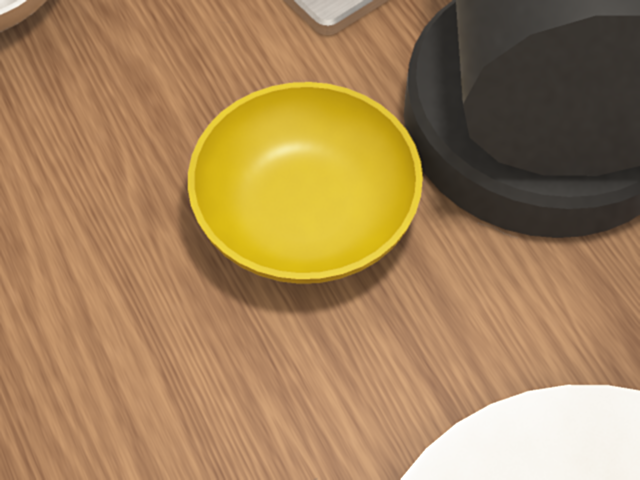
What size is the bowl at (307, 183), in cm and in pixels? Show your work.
Real size ~ 10.9 cm
Endpoints: (188, 183), (421, 183)
Size in the image = 421 - 188 = 233 px
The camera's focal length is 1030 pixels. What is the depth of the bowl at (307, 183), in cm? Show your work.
Distance = focal length * real size / size in the image = 1030 * 10.9 / 233 = 48.2 cm
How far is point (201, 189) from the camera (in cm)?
49.0
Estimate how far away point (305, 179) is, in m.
0.513
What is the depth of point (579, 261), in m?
0.494
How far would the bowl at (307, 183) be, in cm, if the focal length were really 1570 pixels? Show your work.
Distance = focal length * real size / size in the image = 1570 * 10.9 / 233 = 73.4 cm
